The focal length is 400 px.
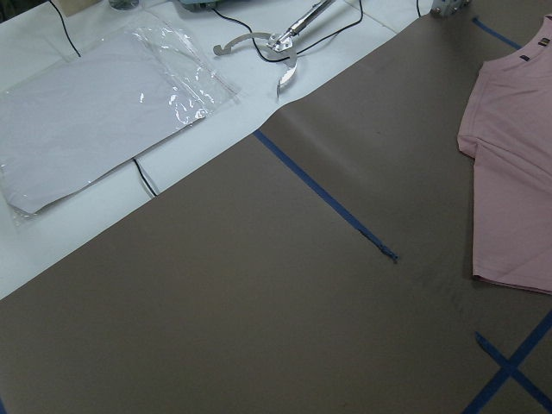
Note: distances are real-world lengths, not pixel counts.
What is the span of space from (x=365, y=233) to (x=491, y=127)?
0.776ft

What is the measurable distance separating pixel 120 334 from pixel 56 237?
25.5 centimetres

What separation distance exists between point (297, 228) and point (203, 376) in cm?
18.9

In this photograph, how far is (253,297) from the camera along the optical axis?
43.3 cm

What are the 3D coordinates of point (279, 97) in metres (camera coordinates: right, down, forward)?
(0.005, -0.199, 0.716)

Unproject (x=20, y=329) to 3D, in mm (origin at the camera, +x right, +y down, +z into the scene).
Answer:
(-274, 129, 427)

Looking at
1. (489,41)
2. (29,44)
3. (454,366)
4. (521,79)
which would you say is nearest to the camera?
(454,366)

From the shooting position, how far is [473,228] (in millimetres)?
460

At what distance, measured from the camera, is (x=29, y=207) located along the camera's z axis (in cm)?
61.6

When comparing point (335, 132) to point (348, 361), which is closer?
point (348, 361)

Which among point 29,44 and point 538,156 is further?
point 29,44

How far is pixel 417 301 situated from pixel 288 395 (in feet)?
0.538

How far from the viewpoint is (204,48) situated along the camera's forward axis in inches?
31.11

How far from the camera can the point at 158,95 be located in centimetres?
72.7

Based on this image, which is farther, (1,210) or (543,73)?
(1,210)

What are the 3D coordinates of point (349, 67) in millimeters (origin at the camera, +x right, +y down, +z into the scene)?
(109, -211, 597)

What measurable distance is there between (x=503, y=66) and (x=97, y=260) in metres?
0.610

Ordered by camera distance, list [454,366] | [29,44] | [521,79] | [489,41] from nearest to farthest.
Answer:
[454,366]
[521,79]
[489,41]
[29,44]

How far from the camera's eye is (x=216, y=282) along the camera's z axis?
44.3 centimetres

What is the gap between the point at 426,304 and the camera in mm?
421

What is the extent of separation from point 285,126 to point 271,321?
0.263 m

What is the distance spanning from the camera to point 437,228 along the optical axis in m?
0.463

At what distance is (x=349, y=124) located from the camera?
543mm
